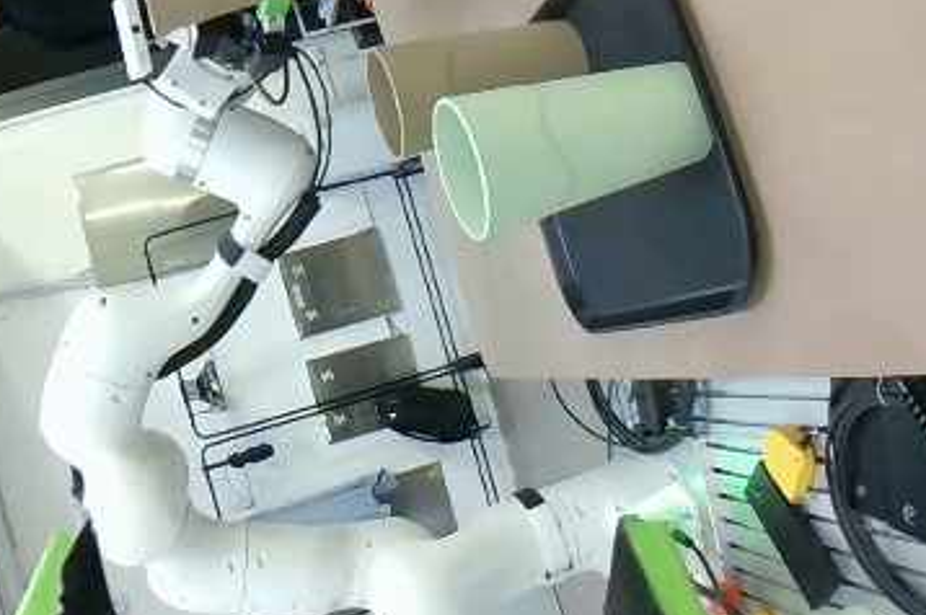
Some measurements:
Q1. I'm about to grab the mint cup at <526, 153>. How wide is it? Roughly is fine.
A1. I'd say 3 inches.

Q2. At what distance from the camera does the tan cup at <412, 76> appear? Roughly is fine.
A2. Approximately 26 inches.

